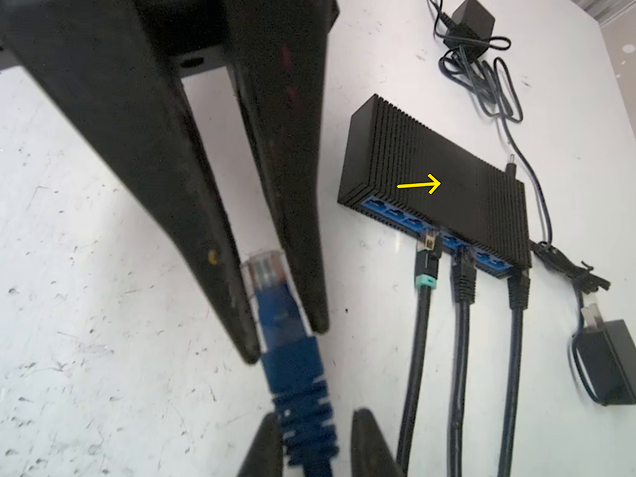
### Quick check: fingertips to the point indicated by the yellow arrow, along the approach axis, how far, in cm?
17.4

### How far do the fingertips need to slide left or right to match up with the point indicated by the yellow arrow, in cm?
7.9 to the right

